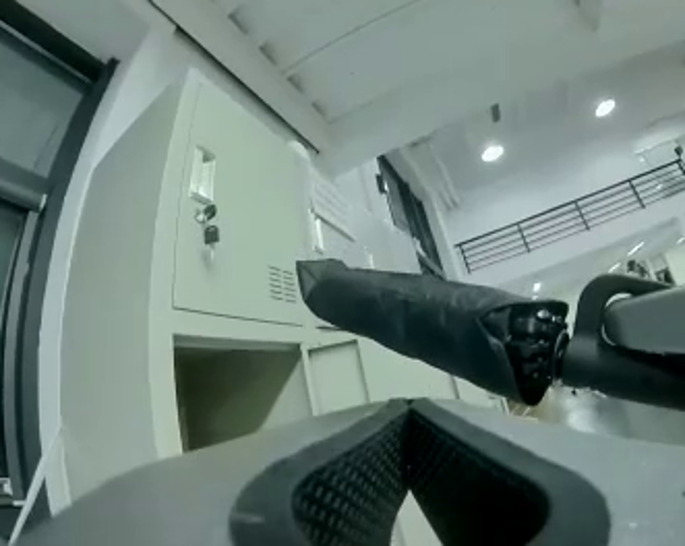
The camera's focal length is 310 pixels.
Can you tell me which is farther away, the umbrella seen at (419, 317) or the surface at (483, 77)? the surface at (483, 77)
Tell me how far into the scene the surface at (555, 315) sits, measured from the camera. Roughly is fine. roughly 16 cm
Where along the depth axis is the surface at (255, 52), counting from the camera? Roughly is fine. roughly 140 cm
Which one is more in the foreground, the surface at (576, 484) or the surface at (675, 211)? the surface at (576, 484)
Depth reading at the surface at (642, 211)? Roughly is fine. roughly 447 cm
